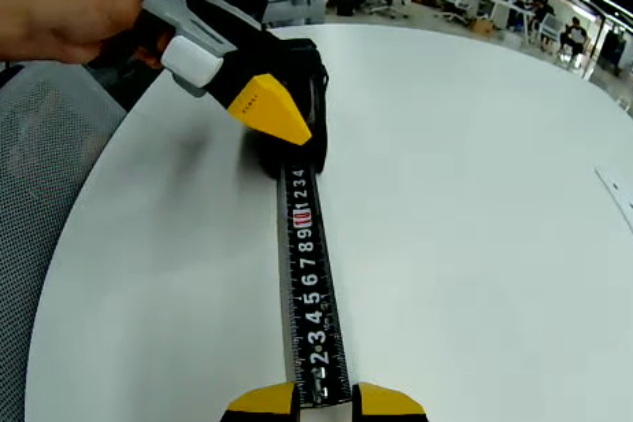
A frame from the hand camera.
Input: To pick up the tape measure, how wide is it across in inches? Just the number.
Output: 1.0
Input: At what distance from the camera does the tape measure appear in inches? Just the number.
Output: 4.9
